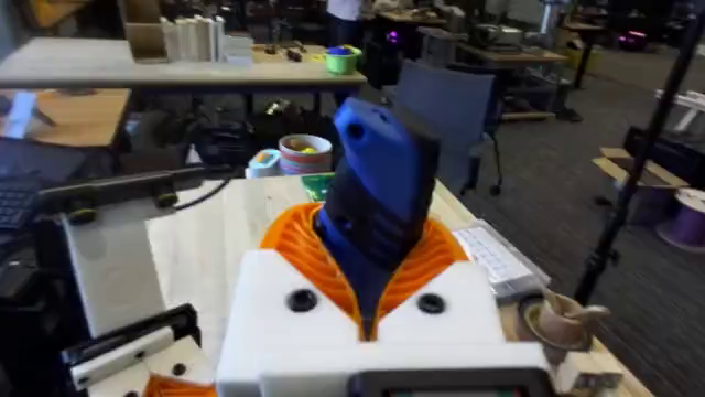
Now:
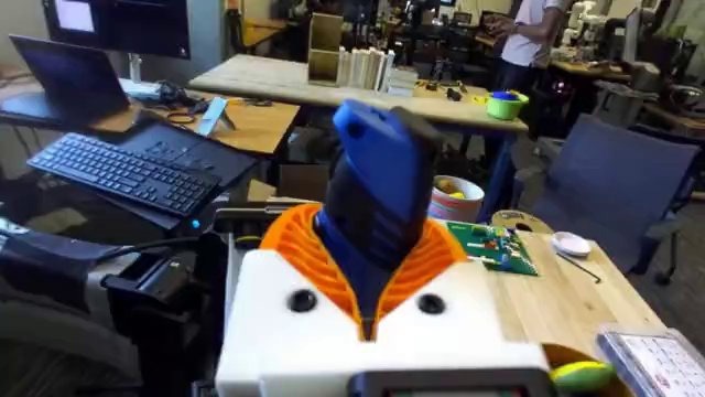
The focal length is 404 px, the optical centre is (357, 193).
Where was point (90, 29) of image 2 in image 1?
out of view
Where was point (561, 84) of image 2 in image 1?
[393, 33]
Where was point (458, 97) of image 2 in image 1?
[298, 57]
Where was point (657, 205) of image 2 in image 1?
[474, 129]
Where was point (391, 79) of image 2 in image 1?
[227, 48]
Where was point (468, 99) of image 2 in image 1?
[308, 59]
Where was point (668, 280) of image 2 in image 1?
[499, 189]
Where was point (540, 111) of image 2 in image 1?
[378, 62]
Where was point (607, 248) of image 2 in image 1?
[444, 172]
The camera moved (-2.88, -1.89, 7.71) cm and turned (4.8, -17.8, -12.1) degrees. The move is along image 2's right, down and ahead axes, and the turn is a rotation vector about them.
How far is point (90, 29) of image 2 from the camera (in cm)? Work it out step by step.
Match in image 1: out of view, so can't triangulate
Depth by eye ≈ 154.7 cm
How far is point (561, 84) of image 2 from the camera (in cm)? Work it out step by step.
Match in image 1: (393, 33)
Lens distortion: small
Corrected for the turn = (393, 33) rotated by (-4.8, 17.8, 12.1) degrees = (556, 84)
Parallax in x = 556 − 561 = -5 px, too small to triangulate
Depth by eye ≈ 407.8 cm
